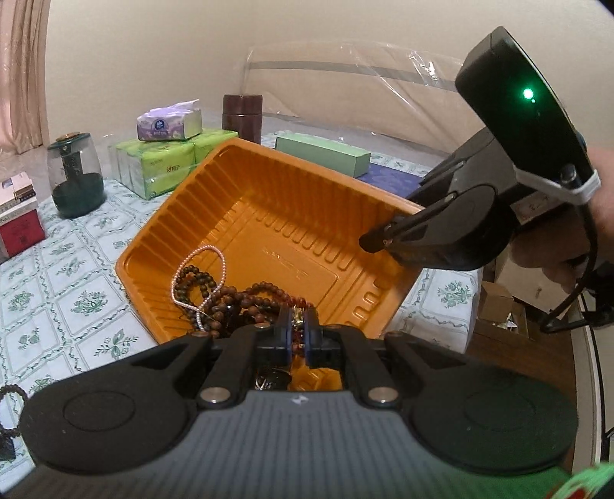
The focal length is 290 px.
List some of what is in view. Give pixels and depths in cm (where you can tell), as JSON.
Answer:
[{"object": "green box", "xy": [322, 153], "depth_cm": 53.0}, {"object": "dark glass jar", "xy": [75, 180]}, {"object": "brown canister", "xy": [241, 117], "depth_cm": 68.2}, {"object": "pink pearl strand", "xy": [215, 265]}, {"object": "orange plastic tray", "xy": [291, 215], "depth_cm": 29.9}, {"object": "purple tissue pack", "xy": [169, 123], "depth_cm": 53.8}]

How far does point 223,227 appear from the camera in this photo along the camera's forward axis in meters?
0.329

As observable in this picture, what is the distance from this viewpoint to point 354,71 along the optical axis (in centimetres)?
120.4

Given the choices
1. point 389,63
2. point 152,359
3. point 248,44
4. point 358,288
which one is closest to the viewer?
point 152,359

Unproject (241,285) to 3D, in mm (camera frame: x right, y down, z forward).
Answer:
(-58, 42, 281)

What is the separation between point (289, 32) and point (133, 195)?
1.405 metres

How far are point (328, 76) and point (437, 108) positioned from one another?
57.7 cm

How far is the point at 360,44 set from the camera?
1.138 metres

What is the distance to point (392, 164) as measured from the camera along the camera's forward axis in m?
0.837

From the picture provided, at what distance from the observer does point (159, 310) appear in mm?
238

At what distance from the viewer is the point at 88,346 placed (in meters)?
0.220

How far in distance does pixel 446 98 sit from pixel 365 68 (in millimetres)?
415

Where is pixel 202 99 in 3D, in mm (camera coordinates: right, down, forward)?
(-557, -826, 1432)

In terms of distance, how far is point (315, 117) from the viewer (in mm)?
1410

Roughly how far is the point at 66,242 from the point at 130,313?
0.242 metres

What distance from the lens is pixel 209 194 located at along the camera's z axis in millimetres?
320

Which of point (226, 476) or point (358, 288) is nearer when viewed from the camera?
point (226, 476)
